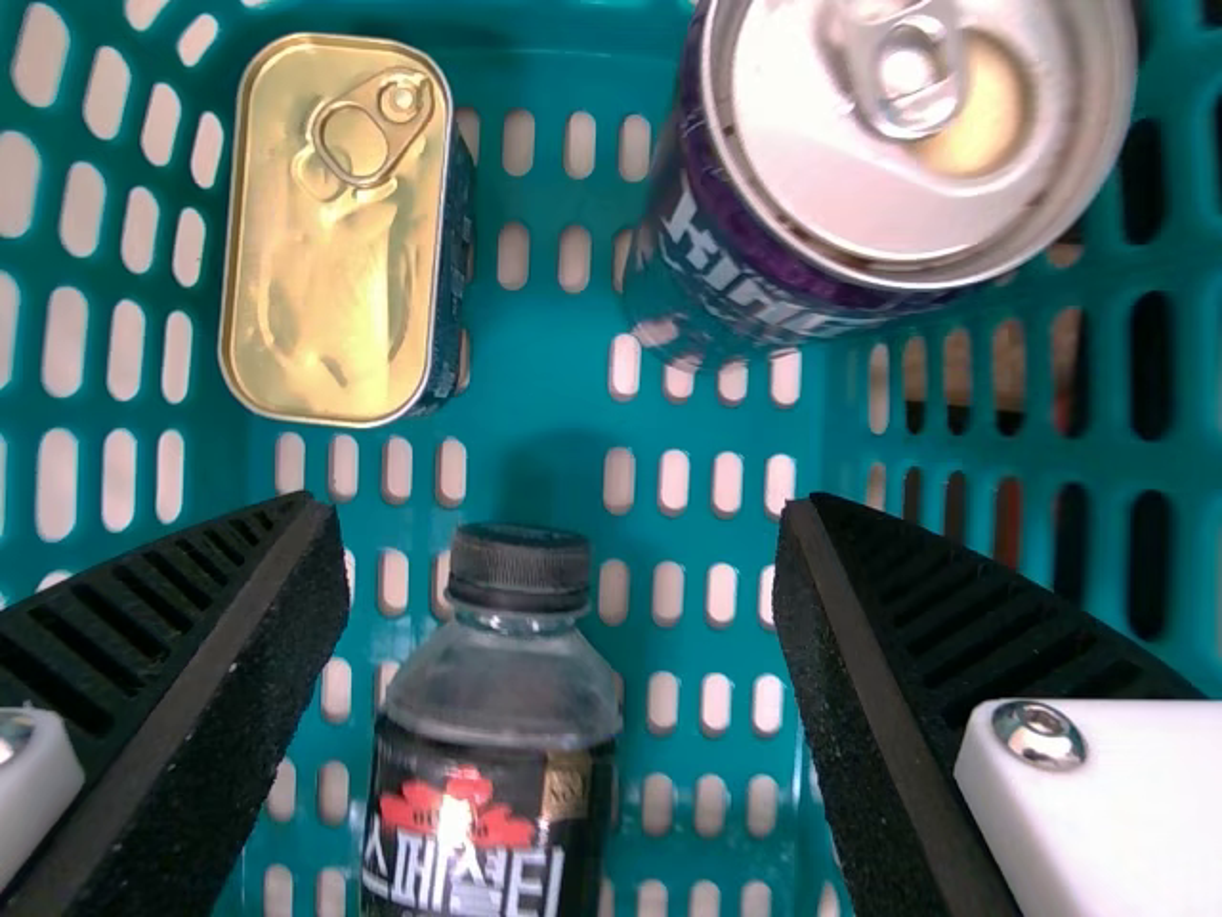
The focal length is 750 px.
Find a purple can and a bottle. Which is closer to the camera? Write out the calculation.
Purple can: at (764, 251), depth ≈ 10.1 cm
Bottle: at (493, 767), depth ≈ 18.2 cm
Depths: 10.1 < 18.2
Answer: purple can
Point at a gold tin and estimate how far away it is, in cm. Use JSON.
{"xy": [329, 230], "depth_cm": 19.5}
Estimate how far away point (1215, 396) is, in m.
0.114
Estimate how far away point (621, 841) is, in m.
0.255
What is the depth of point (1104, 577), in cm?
13.4
